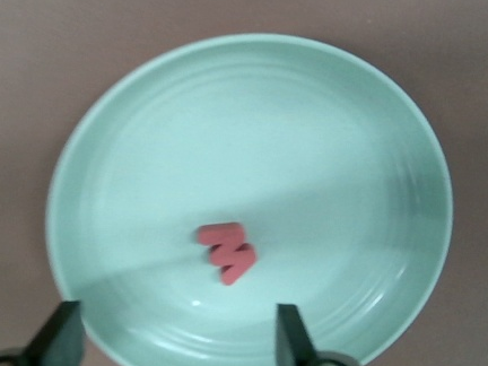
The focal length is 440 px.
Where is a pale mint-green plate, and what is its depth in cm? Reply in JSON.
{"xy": [273, 133], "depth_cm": 21.9}
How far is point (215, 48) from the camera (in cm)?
19.2
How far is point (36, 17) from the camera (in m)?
0.206
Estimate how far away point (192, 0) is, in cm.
20.6
